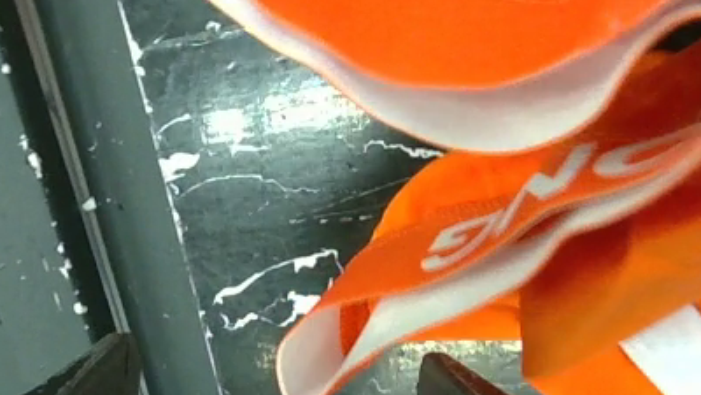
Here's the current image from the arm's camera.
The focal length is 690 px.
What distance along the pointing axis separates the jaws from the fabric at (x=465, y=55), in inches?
It's 0.3in.

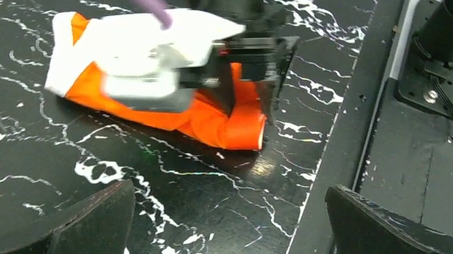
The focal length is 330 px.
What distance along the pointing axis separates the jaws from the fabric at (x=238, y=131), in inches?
It's 4.8in.

